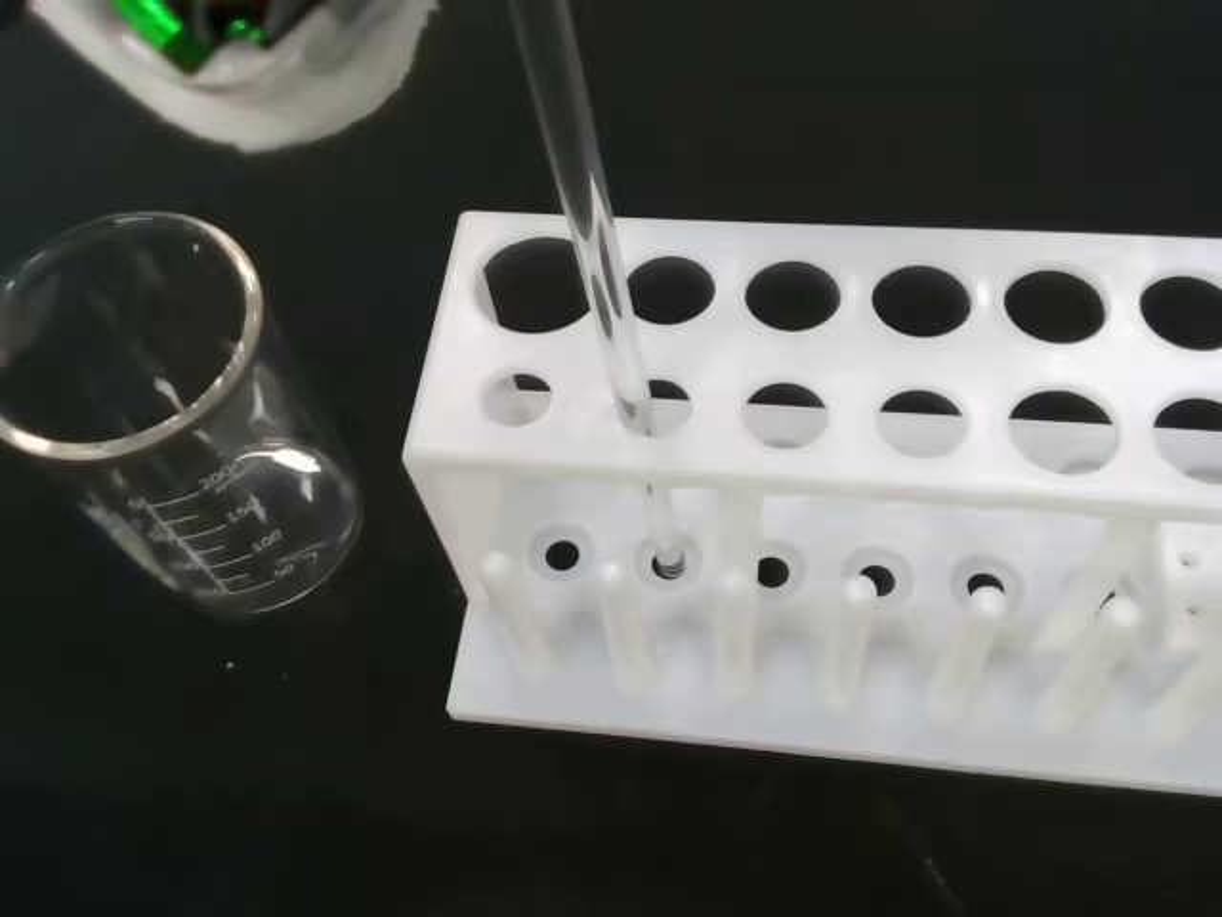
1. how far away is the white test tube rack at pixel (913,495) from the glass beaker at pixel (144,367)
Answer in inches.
Around 7.8 in.
